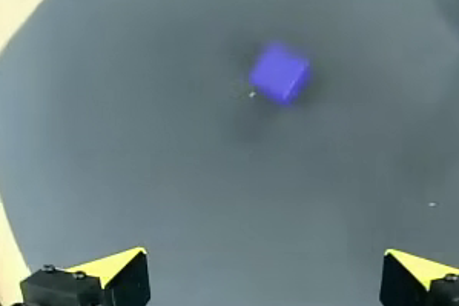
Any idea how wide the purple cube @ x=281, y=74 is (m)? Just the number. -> 0.036
